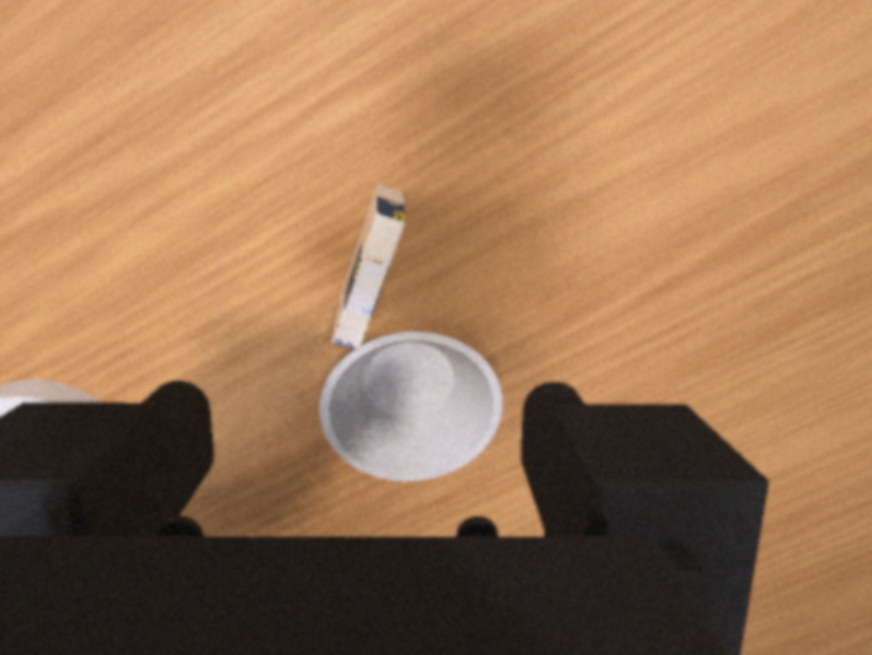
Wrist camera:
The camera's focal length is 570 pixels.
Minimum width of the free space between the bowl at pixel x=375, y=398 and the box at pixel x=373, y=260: 0.2 inches
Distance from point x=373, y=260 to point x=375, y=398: 4.5 inches
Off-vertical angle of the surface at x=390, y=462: 32 deg
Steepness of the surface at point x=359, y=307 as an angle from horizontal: 0 deg
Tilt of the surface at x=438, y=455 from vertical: 31 deg
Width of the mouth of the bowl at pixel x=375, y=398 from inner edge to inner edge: 3.6 inches
